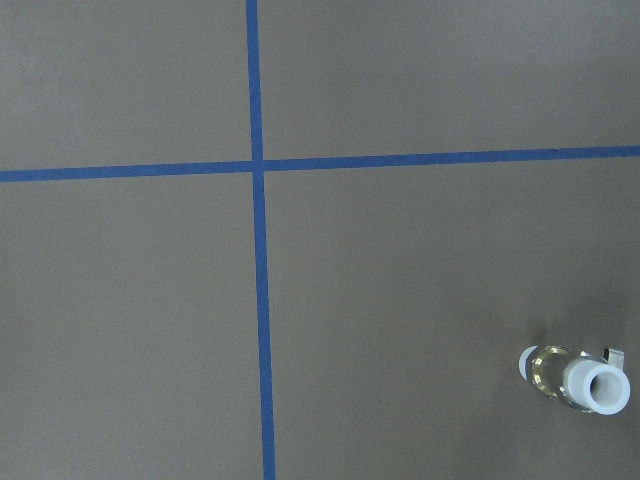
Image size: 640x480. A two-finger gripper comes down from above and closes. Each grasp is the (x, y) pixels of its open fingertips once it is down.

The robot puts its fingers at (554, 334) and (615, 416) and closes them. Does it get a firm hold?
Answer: Yes

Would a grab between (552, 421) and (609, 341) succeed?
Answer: Yes

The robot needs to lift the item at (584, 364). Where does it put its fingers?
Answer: [[565, 420], [592, 339]]

